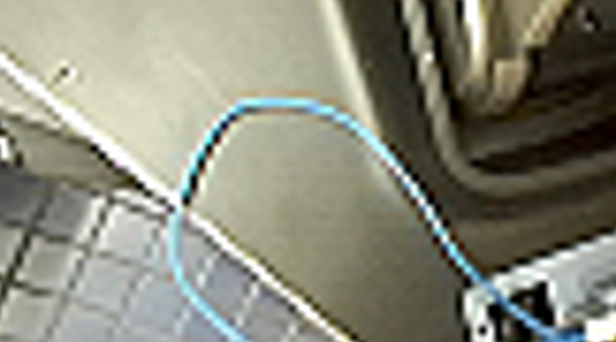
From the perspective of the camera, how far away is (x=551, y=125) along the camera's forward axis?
42.6cm

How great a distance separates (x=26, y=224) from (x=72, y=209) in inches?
1.63

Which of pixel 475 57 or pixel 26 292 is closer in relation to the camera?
pixel 475 57

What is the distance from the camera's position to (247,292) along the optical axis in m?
0.707

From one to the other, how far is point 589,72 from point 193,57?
0.208 meters

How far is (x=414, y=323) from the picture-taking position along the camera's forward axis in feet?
1.254

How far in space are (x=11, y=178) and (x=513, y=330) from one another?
0.488 meters

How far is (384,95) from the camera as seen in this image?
1.240 ft

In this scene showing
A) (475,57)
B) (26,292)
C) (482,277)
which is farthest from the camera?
(26,292)

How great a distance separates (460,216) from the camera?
14.97 inches

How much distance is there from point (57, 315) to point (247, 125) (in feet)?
1.338

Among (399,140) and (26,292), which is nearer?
(399,140)

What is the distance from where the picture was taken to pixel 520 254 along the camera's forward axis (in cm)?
38.7

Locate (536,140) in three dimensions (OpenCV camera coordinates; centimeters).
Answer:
(14.6, -2.0, 42.3)

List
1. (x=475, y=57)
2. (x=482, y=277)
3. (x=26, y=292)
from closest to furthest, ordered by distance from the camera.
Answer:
(x=475, y=57)
(x=482, y=277)
(x=26, y=292)

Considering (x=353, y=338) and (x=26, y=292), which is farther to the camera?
(x=26, y=292)

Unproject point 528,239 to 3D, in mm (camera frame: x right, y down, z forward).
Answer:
(130, 40, 387)

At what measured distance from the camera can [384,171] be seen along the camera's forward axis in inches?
14.99

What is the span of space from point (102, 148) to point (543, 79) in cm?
22.7

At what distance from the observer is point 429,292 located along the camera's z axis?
0.383 m

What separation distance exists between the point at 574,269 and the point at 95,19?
0.973ft

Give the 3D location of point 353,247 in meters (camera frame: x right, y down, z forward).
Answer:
(0.026, 0.042, 0.378)

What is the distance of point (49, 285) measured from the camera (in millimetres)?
683
